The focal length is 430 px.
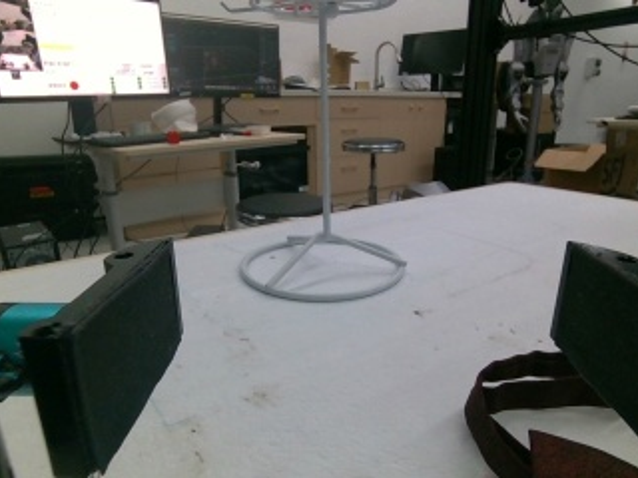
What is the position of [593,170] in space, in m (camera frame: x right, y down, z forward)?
(1.325, -0.332, 2.066)

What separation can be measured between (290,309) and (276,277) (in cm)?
4.7

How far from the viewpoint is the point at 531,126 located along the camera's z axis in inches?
130.64

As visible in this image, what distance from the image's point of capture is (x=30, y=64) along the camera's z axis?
136.7cm

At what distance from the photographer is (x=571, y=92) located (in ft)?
13.10

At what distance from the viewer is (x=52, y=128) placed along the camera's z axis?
2.62 meters

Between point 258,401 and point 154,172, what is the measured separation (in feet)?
8.77

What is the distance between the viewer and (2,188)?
227.7cm

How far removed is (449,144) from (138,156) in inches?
109.20

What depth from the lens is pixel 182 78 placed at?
1772 millimetres

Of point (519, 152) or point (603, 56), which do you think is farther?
point (603, 56)

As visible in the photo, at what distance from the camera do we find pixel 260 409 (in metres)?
0.20

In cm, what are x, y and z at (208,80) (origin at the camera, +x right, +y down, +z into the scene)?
(-46.9, -67.3, 183.9)

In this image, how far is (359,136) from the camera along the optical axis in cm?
306.0

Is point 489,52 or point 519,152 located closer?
point 489,52

